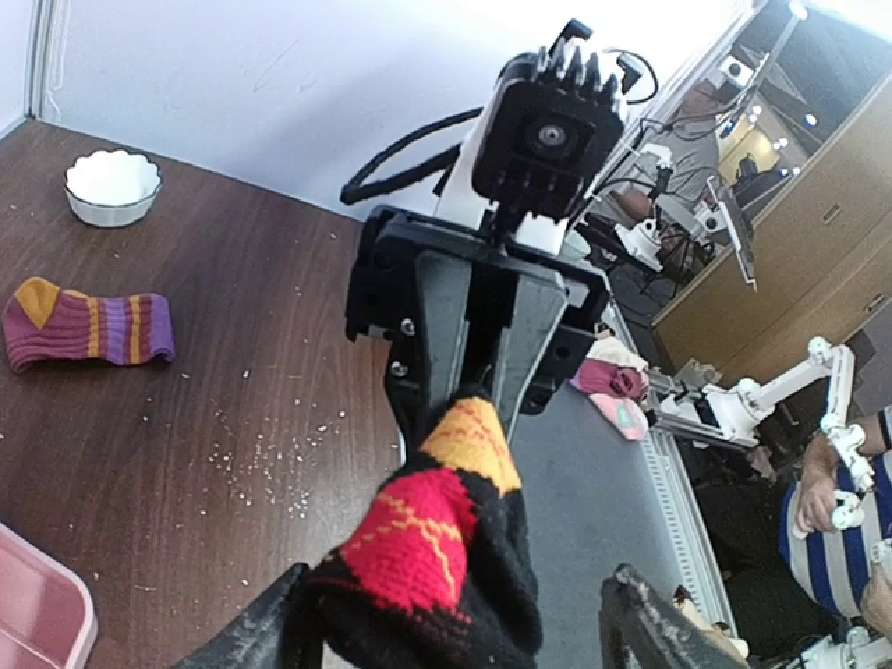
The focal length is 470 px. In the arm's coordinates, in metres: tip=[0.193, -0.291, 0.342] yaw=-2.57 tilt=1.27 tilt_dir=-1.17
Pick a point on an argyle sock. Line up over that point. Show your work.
Argyle sock: at (428, 588)
Spot straight below the gripper: (463, 592)
Error right in the image ~ -0.015 m
Error up in the image ~ -0.006 m
Image right, in the arm's axes = (cos(yaw), sin(yaw)) = (cos(-2.57), sin(-2.57)) = (-0.841, -0.541)
Image up, in the arm's axes = (-sin(yaw), cos(yaw)) = (0.541, -0.841)
Move = error right * image right + error up * image up = -0.015 * (-0.841, -0.541) + (-0.006) * (0.541, -0.841) = (0.009, 0.013) m
New position = tip + move = (0.193, -0.291) + (0.009, 0.013) = (0.202, -0.278) m
Length of the move = sqrt(0.009**2 + 0.013**2) = 0.016 m
Lined up already (within 0.02 m)? 0.016 < 0.02, so yes
